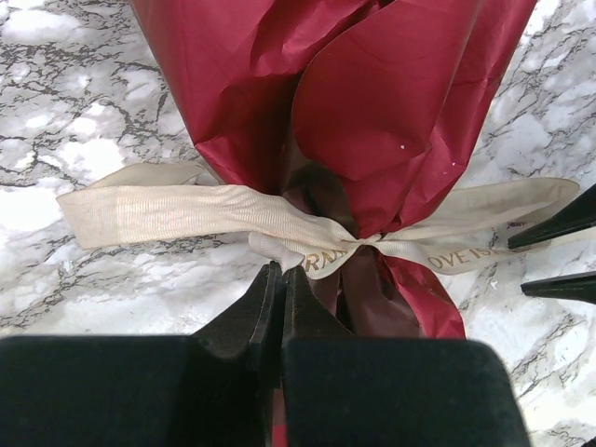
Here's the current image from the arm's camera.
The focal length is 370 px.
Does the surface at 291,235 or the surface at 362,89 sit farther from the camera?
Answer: The surface at 291,235.
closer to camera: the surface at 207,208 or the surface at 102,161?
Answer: The surface at 207,208.
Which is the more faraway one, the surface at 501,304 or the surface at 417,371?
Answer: The surface at 501,304.
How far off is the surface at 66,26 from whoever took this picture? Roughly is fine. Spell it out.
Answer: Eighteen centimetres.
